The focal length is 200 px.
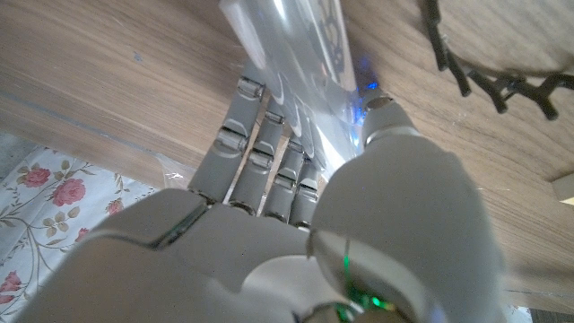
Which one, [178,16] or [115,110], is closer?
[178,16]

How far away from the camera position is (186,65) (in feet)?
0.368

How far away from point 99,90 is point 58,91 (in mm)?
52

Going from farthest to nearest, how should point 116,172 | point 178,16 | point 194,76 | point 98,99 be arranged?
point 116,172 > point 98,99 > point 194,76 > point 178,16

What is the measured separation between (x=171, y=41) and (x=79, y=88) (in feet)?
0.388

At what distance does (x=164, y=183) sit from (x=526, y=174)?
337 millimetres

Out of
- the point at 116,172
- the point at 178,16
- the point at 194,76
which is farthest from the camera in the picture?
the point at 116,172

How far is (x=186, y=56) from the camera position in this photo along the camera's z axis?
0.107m

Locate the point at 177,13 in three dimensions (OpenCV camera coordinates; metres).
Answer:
(-0.052, -0.066, 0.091)

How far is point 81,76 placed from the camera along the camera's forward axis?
14.6 cm

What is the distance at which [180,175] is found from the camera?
0.232m

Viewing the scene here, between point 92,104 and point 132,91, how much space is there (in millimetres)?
61

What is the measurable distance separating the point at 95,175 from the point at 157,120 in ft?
0.900

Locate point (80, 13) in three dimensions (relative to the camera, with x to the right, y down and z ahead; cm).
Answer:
(-11.1, -7.6, 10.6)

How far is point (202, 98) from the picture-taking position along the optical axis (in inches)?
5.04

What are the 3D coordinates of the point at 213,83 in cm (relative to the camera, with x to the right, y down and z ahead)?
(-4.6, -4.6, 11.7)

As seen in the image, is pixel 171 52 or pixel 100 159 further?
pixel 100 159

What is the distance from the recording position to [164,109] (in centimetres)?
14.7

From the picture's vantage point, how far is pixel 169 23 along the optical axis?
0.096 m

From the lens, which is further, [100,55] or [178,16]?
[100,55]

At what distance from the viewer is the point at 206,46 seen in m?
0.100

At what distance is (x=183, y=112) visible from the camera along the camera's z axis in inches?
5.69

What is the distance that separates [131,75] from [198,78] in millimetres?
53
